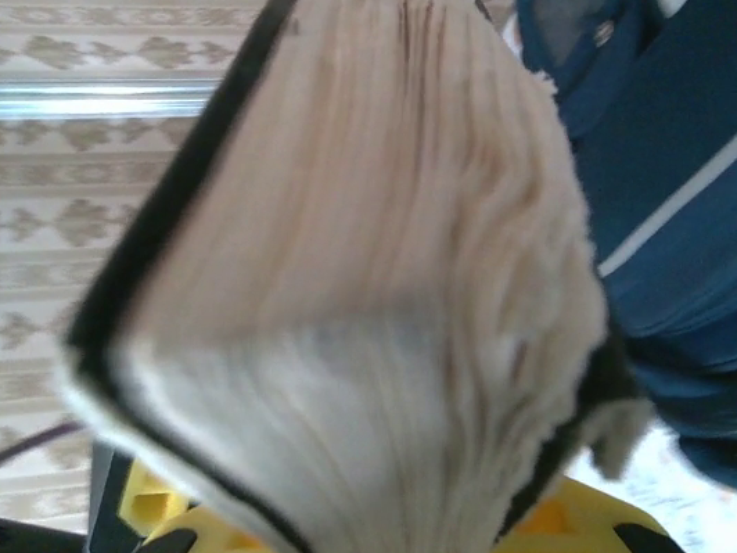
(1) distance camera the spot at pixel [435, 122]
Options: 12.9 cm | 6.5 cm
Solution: 6.5 cm
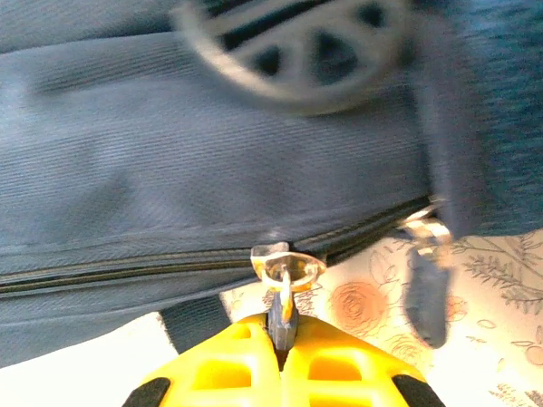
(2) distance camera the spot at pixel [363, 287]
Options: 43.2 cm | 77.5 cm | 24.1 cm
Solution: 24.1 cm
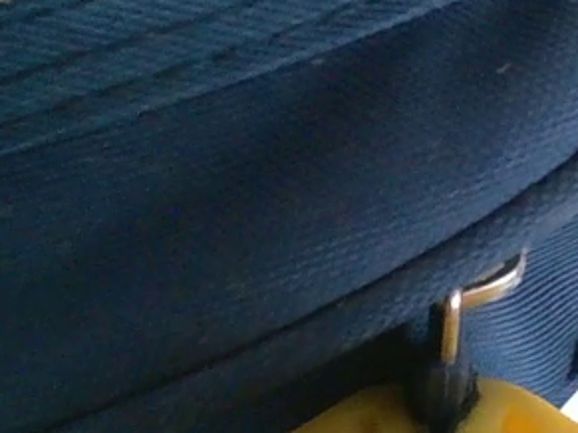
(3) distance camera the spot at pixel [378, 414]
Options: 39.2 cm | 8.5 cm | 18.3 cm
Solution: 8.5 cm
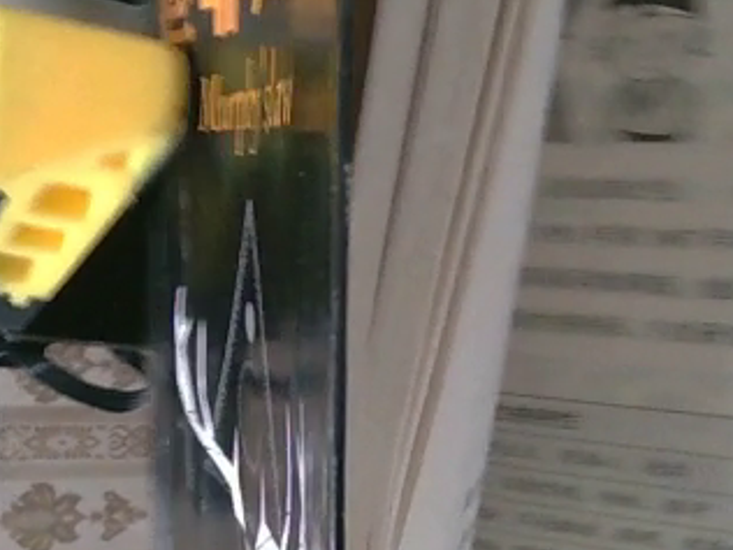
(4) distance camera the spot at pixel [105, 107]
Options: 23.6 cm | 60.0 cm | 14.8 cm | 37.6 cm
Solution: 14.8 cm
